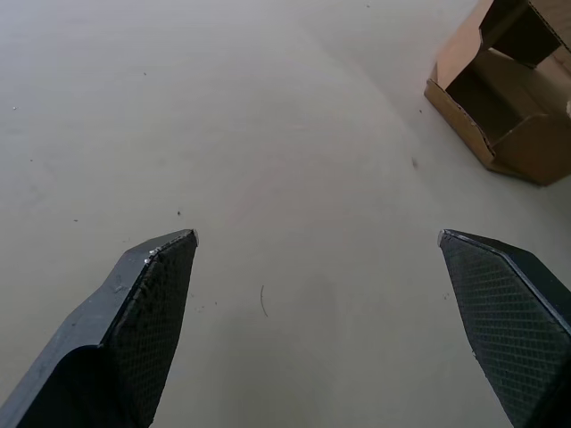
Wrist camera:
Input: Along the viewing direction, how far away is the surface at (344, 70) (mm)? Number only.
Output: 211
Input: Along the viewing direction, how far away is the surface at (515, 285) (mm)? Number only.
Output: 69
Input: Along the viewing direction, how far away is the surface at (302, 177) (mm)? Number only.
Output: 158
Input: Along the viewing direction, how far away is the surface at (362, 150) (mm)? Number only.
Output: 181
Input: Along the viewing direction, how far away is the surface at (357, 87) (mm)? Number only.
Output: 207
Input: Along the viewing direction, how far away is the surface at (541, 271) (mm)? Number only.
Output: 70
